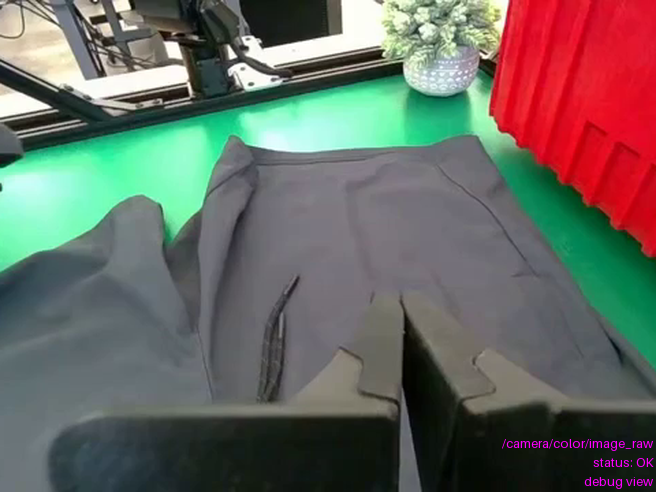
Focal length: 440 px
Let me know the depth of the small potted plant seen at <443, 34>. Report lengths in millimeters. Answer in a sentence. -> Measured from the camera, the small potted plant seen at <443, 34> is 478 millimeters away.
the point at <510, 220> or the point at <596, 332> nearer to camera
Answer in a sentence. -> Between the point at <510, 220> and the point at <596, 332>, the lens is nearest to the point at <596, 332>.
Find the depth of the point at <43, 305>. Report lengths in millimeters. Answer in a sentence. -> Seen from the camera, the point at <43, 305> lies at a depth of 344 millimeters.
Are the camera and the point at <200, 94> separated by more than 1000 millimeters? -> no
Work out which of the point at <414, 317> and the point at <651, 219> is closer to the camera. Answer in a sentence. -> Of the two, the point at <414, 317> and the point at <651, 219>, the one nearest the camera is the point at <414, 317>.
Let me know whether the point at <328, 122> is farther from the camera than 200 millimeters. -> yes
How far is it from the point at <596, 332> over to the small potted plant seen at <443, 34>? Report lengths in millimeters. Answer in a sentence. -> The actual distance between the point at <596, 332> and the small potted plant seen at <443, 34> is close to 352 millimeters.
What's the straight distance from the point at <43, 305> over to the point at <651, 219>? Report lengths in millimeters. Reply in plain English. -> Straight-line distance, the point at <43, 305> to the point at <651, 219>: 450 millimeters.
